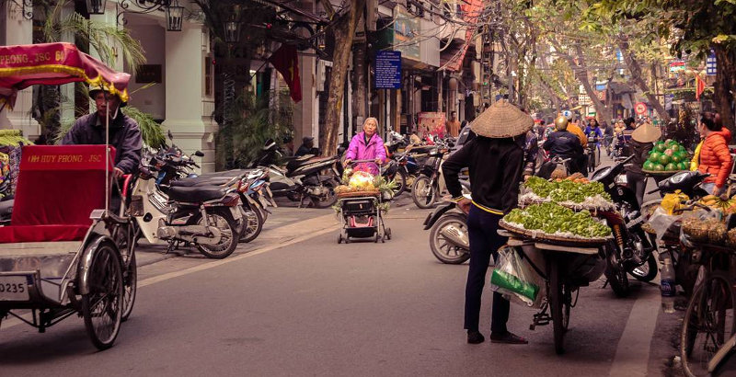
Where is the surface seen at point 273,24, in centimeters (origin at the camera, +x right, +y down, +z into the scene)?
(-213, -371, 2395)

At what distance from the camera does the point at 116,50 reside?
1733cm

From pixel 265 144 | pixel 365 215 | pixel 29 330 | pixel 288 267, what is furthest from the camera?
pixel 265 144

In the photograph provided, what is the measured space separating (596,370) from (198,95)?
53.0 feet

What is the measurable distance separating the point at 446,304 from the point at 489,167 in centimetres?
205

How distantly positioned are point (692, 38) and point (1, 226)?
9.03 meters

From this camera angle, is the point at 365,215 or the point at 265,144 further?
the point at 265,144

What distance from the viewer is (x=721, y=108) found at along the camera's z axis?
21.0 m

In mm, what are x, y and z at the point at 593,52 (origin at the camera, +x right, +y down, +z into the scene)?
(13022, -7824, 61094)

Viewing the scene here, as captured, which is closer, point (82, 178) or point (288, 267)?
point (82, 178)

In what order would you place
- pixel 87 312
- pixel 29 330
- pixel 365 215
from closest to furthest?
pixel 87 312
pixel 29 330
pixel 365 215

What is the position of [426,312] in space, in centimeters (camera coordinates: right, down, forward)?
(51, 108, 927)

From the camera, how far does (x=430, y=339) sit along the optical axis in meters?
8.05

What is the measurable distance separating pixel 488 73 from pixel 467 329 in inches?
1877

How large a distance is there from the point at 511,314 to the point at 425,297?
43.4 inches

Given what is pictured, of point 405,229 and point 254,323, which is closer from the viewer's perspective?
point 254,323

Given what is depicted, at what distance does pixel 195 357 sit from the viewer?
7.39 metres

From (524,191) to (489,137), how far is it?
3.82 meters

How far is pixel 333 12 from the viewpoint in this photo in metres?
24.0

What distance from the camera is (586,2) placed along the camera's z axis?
14117mm

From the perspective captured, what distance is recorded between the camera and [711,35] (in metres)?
13.1

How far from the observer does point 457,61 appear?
44000mm

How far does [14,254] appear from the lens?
7742mm
